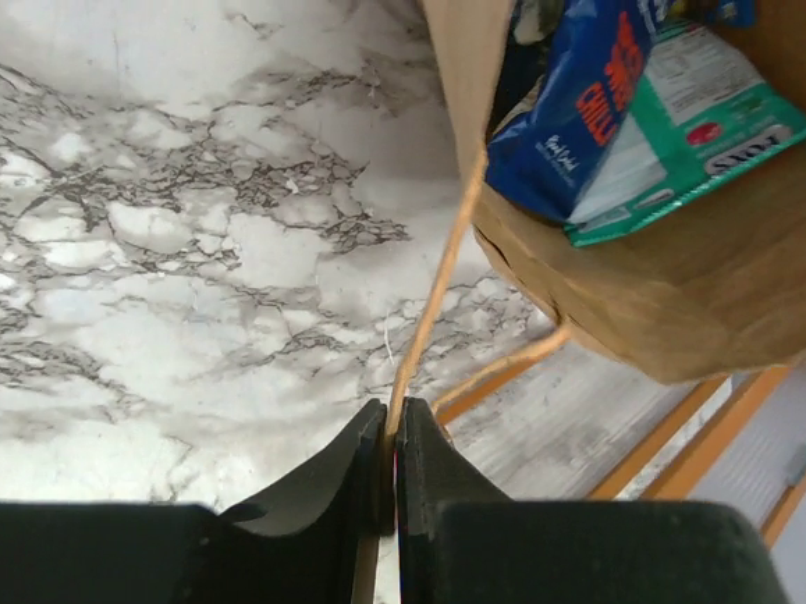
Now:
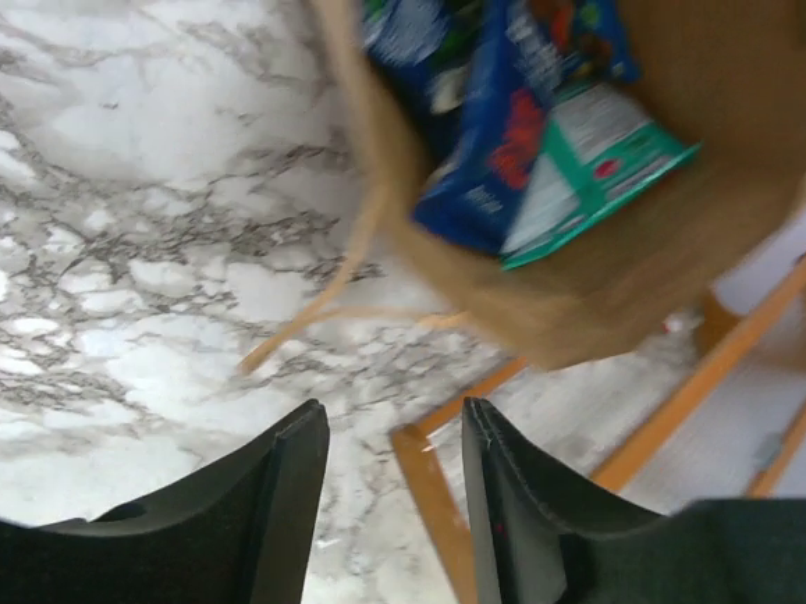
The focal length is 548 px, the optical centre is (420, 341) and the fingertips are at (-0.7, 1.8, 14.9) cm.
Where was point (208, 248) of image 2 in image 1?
[207, 193]
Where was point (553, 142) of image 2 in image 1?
[640, 93]
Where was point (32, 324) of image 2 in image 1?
out of view
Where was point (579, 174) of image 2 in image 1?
[667, 138]
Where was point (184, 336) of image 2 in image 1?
[174, 301]
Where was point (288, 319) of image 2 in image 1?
[299, 285]
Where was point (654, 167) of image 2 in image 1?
[768, 138]
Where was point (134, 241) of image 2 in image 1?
[115, 178]
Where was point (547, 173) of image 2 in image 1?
[630, 131]
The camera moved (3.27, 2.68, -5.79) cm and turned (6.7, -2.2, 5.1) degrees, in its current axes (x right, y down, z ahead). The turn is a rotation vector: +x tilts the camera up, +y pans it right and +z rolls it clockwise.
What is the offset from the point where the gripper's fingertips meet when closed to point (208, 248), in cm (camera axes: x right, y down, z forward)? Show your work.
Match in image 1: (207, 193)
Lens distortion: small
With the camera's turn undone = (207, 193) rotated by (-6.7, 2.2, -5.1) degrees = (226, 279)
Disparity in y = 279 - 248 = 31 px
Pixels from centre = 279 - 341 = -62 px
Depth = (focal length × move down - pixels from centre × move ahead) / disparity = (548 × 2.68 - (-62) × (-5.79)) / 31 = (1468.64 - 358.98) / 31 = 1109.66 / 31 = 35.8 cm
Right of the camera ≈ -14.0 cm
Down from the camera ≈ -6.1 cm
From the fingertips = (right, down, depth) - fingertips = (-14.0, -6.1, 35.8) - (-0.7, 1.8, 14.9) = (-13.3, -7.9, 20.9) cm
Between the fingers? no
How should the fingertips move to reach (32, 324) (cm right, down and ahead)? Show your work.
Match in image 1: out of view, so can't triangulate
Estimated depth ≈ 30.0 cm
Right of the camera ≈ -21.5 cm
Down from the camera ≈ -0.9 cm
From the fingertips = (right, down, depth) - fingertips = (-21.5, -0.9, 30.0) - (-0.7, 1.8, 14.9) = (-20.8, -2.7, 15.1) cm
Between the fingers? no
